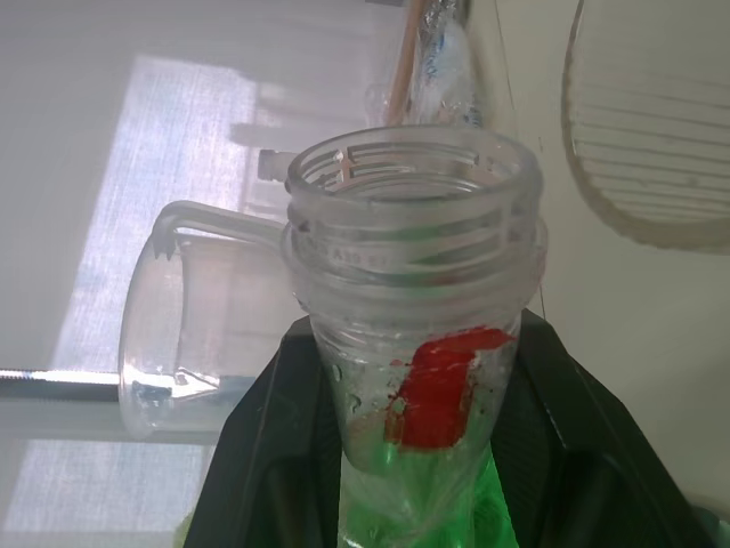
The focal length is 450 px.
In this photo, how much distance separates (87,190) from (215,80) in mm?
318

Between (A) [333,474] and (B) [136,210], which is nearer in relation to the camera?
(A) [333,474]

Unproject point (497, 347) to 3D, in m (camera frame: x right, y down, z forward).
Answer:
(0.019, 0.011, 0.063)

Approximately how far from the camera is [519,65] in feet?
0.997

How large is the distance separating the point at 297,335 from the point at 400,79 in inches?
21.22

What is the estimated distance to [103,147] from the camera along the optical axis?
0.778m

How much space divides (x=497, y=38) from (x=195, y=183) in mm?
605

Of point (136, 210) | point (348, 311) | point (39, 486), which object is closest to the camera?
point (348, 311)

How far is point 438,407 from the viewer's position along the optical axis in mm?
64

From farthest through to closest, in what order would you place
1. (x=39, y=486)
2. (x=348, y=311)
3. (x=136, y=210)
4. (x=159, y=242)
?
(x=136, y=210)
(x=39, y=486)
(x=159, y=242)
(x=348, y=311)

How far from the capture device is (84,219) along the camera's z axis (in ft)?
2.398

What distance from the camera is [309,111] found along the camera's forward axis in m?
0.897

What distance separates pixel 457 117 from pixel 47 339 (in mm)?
678

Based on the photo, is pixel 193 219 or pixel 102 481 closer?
pixel 193 219

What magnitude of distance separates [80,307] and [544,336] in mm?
776

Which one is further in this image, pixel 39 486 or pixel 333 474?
pixel 39 486

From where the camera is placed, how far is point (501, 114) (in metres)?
0.324

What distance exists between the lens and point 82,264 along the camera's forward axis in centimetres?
70.6

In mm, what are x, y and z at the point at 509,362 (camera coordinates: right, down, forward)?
(22, 14, 67)

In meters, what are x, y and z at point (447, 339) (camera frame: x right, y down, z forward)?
(0.011, 0.009, 0.060)

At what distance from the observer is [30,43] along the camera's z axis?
809mm

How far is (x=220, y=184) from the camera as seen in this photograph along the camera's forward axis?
80.2cm

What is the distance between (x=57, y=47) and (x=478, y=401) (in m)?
1.053
